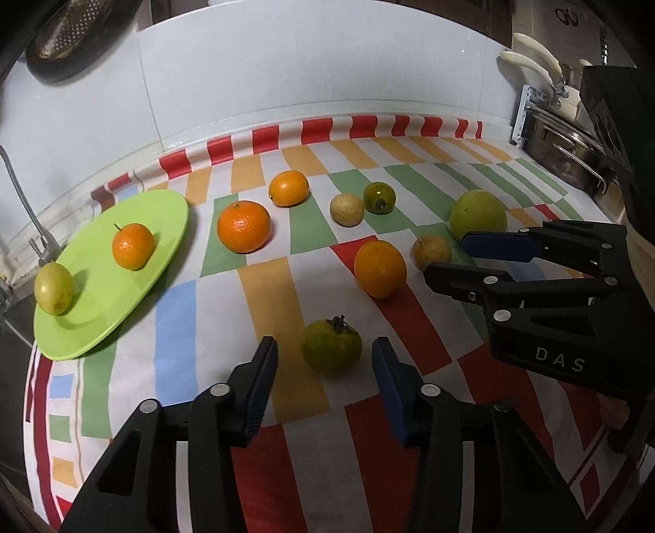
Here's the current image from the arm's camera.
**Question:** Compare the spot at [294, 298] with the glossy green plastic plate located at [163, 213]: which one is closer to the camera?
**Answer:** spot at [294, 298]

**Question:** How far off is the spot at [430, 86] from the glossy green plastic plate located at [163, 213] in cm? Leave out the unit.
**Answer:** 45.6

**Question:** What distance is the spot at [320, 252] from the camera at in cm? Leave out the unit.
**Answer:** 18.2

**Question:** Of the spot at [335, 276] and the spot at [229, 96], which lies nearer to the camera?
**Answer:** spot at [335, 276]

